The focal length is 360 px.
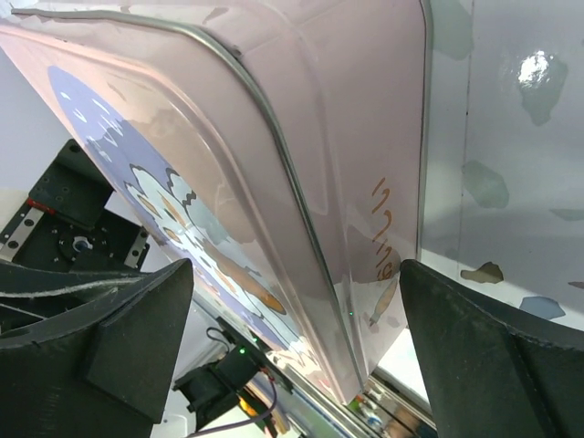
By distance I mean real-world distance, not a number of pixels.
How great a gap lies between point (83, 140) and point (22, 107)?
47.8cm

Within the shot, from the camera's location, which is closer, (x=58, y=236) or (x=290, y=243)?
(x=290, y=243)

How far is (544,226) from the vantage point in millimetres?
108

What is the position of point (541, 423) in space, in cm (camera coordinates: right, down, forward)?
(4.6, 3.8, 6.7)

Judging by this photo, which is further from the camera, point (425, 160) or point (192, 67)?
point (425, 160)

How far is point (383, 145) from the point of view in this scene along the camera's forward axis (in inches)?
3.95

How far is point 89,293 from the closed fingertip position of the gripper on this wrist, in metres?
0.16

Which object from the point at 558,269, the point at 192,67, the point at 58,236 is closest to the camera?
the point at 192,67

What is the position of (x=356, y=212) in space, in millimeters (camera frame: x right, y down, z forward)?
(17, -4, 105)

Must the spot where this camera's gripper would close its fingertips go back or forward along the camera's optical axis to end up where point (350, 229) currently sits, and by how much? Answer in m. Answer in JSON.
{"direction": "back", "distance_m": 0.043}

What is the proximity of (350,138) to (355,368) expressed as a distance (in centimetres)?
10.7

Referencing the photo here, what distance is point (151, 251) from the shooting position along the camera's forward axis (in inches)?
30.14

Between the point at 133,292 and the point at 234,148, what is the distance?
0.06 meters

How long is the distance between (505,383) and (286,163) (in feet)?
0.21

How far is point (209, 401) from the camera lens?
577 mm

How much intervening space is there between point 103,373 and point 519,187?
4.78 inches

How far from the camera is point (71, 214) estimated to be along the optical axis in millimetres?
280

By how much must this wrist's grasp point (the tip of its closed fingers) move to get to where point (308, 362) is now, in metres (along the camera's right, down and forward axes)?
(0.006, 0.044, 0.010)

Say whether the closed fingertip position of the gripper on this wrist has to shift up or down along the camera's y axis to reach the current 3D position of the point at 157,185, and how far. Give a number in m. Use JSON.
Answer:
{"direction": "up", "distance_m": 0.032}

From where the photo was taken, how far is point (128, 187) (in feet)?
0.63

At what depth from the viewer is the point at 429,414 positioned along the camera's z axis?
26.6cm

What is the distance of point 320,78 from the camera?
76 mm

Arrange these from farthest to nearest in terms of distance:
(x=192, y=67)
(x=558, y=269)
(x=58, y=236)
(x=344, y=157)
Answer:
(x=58, y=236) > (x=558, y=269) > (x=344, y=157) > (x=192, y=67)

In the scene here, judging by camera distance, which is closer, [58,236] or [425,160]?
[425,160]

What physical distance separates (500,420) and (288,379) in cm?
56.1

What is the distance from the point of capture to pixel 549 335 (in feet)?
0.23

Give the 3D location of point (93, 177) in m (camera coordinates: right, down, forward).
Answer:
(-0.170, -0.039, 0.295)
